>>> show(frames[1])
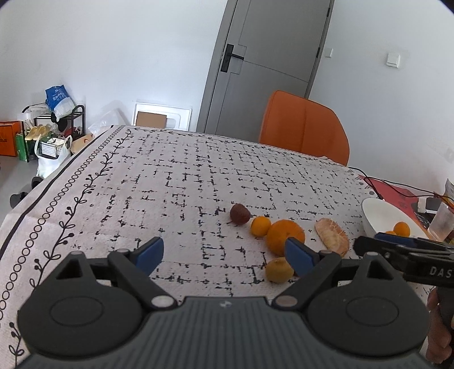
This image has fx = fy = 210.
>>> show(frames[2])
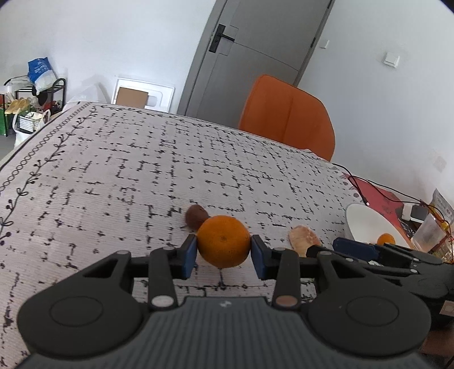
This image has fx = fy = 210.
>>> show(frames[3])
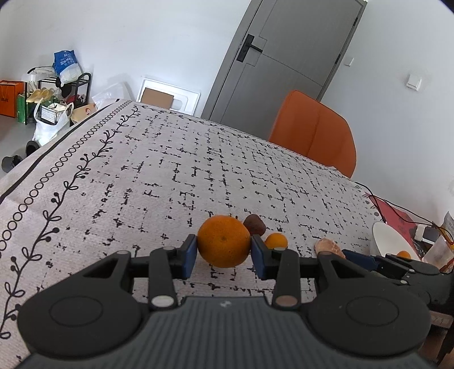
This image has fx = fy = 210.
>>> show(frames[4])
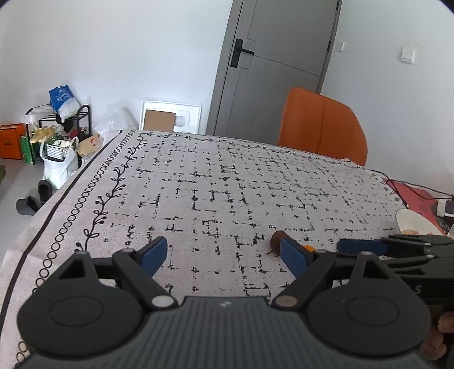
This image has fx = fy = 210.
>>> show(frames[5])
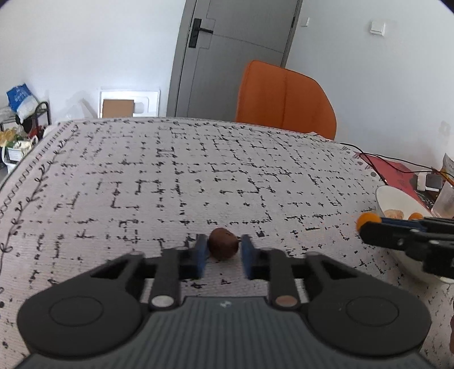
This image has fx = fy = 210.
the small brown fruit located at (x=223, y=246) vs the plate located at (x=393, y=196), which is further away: The plate is the more distant one.
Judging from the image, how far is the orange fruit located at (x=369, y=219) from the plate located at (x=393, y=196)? About 219 millimetres apart.
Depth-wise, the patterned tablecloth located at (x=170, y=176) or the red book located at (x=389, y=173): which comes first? The patterned tablecloth, it seems.
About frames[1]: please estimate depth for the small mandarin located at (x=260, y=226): Depth: 235 millimetres.
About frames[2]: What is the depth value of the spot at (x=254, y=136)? 500 millimetres.
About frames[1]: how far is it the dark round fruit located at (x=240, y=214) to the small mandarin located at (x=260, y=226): Looks like 29 millimetres.
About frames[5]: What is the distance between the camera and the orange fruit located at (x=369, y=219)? 137 millimetres.
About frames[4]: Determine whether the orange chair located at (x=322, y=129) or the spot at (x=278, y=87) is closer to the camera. The orange chair located at (x=322, y=129), it seems.
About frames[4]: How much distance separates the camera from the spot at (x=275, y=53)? Maybe 1351 millimetres.
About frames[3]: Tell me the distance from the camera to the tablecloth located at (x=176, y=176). 251 millimetres, roughly.
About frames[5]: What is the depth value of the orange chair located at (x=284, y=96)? 720 millimetres or so.
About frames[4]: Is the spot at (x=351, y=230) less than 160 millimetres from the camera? no
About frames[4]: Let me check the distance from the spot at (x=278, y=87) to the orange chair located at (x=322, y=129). roughly 928 millimetres
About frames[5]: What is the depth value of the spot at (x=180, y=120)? 387 millimetres, roughly.
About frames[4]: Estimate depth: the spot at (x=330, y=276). That's 79 millimetres.
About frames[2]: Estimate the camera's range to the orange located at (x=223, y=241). Close to 138 millimetres.
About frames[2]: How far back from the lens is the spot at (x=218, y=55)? Maybe 1339 millimetres.
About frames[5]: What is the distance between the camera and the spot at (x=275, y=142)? Looks like 388 millimetres.
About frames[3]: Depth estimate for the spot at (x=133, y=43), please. Depth: 1201 millimetres.
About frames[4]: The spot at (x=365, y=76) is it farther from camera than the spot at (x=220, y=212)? yes
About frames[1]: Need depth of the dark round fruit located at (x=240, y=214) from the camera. Roughly 248 millimetres from the viewpoint.
